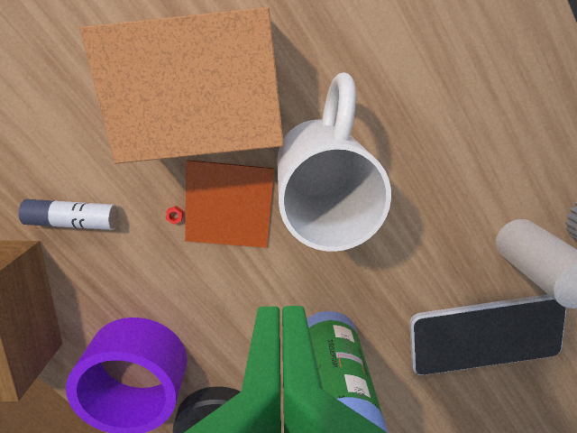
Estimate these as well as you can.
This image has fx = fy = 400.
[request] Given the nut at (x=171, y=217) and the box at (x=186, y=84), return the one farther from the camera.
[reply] The nut is more distant.
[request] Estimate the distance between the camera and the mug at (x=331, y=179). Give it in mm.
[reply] It's 331mm away.
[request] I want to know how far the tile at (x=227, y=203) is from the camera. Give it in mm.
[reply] Somewhere near 336mm.
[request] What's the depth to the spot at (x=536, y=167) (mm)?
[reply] Roughly 337mm from the viewpoint.
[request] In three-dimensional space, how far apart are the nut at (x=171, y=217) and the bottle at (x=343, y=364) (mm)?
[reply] Around 185mm.
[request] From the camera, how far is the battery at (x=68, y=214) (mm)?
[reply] That's 317mm.
